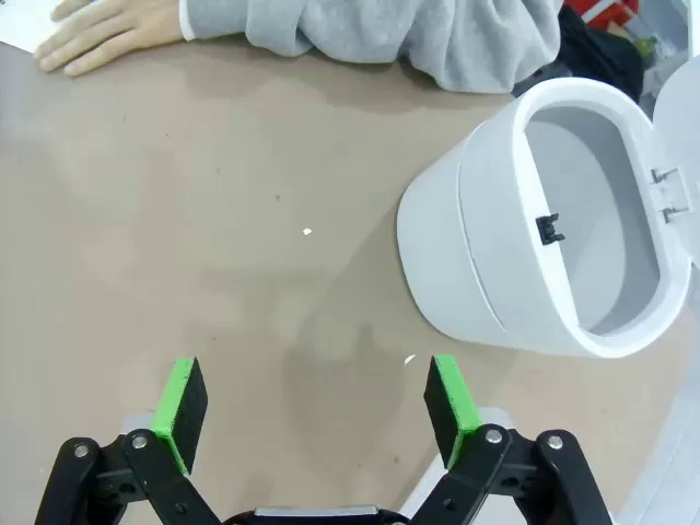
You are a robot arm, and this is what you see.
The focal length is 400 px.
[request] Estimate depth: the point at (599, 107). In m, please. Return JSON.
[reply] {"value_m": 0.172}
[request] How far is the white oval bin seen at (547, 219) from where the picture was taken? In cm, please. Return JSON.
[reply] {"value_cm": 14.5}
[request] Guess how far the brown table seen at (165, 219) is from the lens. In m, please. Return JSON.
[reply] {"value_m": 0.235}
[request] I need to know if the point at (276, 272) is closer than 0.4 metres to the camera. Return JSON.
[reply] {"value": true}
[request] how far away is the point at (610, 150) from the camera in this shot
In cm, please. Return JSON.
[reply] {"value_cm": 19.3}
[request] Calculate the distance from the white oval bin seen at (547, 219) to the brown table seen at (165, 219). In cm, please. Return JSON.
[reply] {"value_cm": 21.7}
